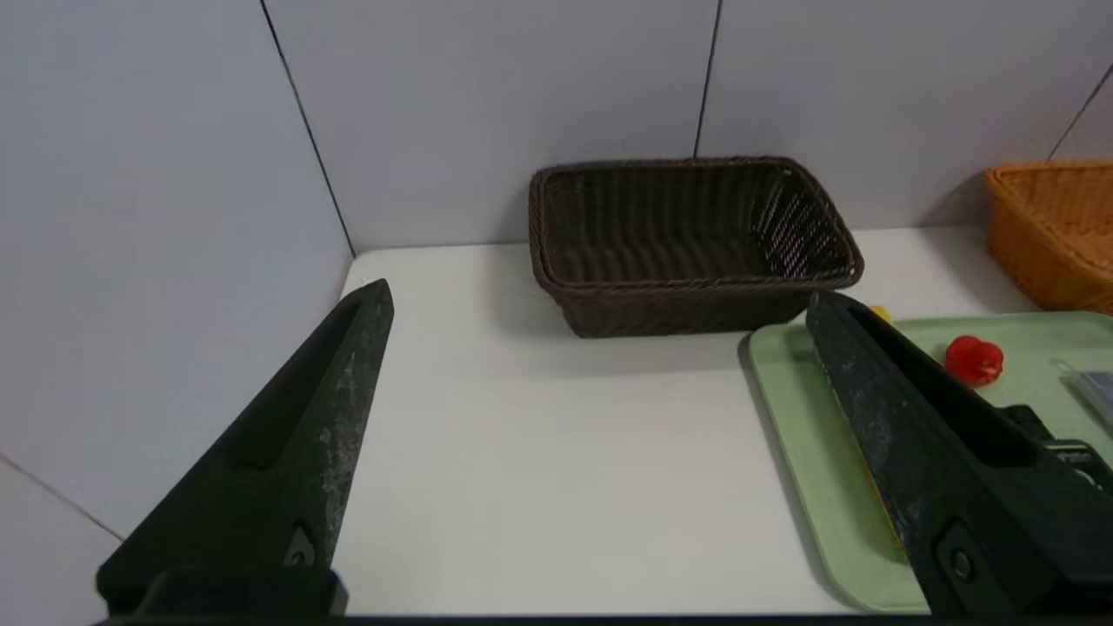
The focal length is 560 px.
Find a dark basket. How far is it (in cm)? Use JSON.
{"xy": [693, 244], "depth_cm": 64.3}
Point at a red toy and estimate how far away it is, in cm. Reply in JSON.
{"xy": [976, 357], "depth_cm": 49.4}
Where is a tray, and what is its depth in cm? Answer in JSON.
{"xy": [1049, 342], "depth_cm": 54.0}
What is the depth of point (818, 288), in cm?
47.8
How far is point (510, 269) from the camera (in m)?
0.64
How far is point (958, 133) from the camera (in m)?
0.60
